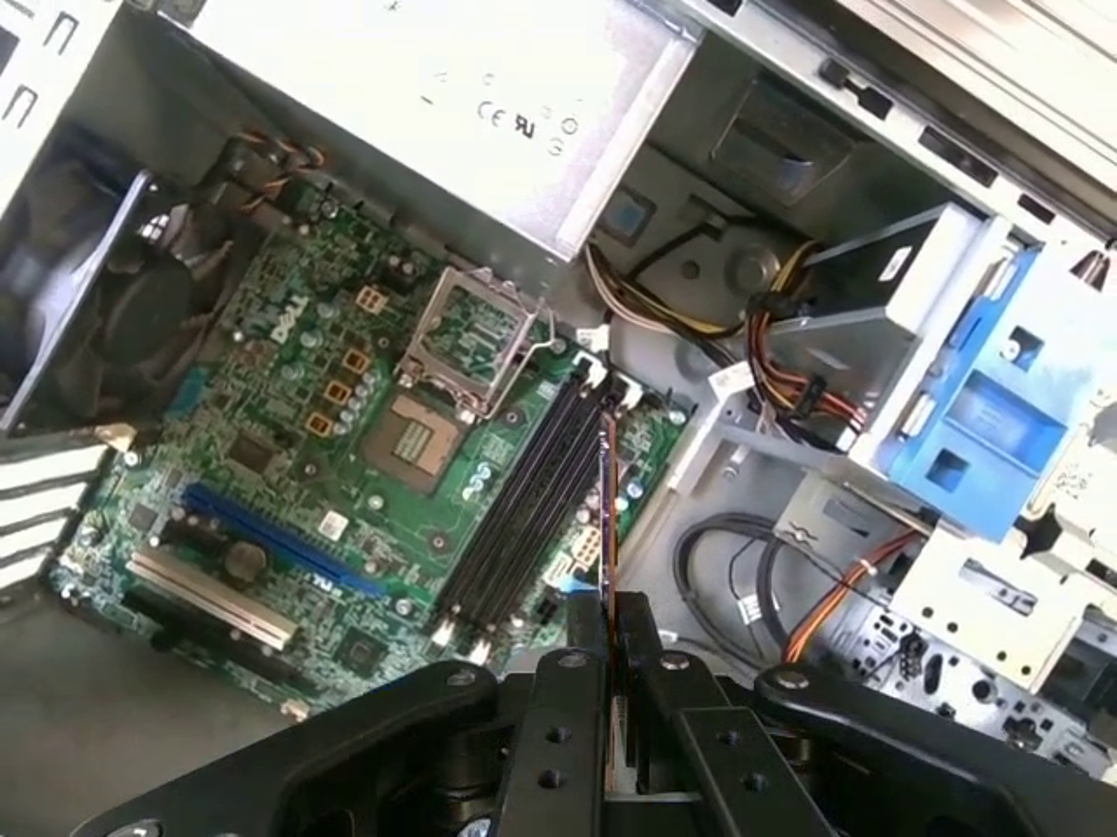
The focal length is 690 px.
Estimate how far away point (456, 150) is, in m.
0.204
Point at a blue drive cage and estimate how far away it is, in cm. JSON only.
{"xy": [978, 410], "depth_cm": 21.3}
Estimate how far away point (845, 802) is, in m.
0.098
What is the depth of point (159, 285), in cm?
24.2
